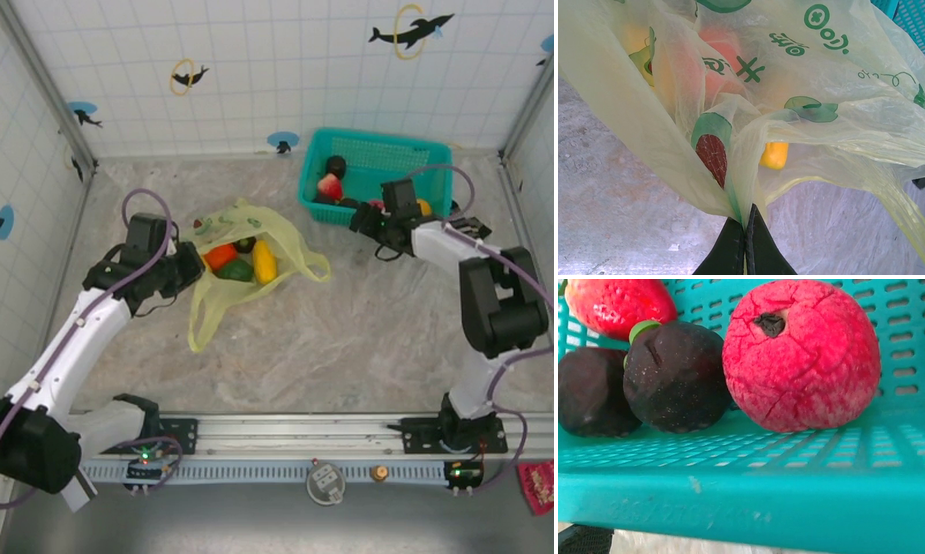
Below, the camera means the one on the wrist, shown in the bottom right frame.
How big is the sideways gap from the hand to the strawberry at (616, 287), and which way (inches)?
Just about 3.1 in left.

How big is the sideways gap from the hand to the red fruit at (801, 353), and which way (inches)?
Just about 0.8 in right.

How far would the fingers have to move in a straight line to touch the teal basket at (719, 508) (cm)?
3.9 cm.

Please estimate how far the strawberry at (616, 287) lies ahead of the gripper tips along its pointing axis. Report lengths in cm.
Something like 12.3 cm.

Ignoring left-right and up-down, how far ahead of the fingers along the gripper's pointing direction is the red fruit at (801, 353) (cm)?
About 3.7 cm along the axis.

